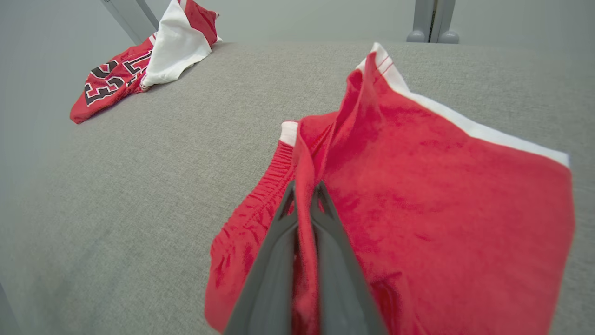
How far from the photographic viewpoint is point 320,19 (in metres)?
0.60

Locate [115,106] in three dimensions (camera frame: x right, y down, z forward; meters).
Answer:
(-0.310, -0.101, 0.380)

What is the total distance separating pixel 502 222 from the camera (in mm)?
124

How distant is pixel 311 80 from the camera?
26.5 centimetres

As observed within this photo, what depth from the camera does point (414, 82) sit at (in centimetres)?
22.2

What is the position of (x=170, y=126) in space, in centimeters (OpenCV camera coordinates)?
(-16.0, -5.0, 28.5)

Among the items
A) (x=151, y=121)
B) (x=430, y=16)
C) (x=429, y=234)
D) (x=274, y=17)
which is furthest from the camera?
(x=274, y=17)

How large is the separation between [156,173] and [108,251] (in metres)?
0.08

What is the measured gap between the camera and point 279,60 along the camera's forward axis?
31.8 centimetres

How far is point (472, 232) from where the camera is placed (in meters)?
0.13

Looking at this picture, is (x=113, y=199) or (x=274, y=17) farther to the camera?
(x=274, y=17)

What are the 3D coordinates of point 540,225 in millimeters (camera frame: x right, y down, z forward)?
(128, 31, 116)

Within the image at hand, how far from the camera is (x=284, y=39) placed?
695 mm

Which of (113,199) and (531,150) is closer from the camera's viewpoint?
(531,150)

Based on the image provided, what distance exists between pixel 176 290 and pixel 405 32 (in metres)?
0.64

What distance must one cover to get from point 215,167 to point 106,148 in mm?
201

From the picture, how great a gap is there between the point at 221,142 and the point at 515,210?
237 mm

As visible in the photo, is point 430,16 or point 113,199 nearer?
point 113,199

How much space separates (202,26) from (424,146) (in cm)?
41.1

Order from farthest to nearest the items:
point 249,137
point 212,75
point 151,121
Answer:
1. point 212,75
2. point 151,121
3. point 249,137

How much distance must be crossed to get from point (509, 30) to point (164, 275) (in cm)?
67.2

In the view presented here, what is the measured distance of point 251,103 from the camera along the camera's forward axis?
0.27m

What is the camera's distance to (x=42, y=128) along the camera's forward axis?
0.72 m
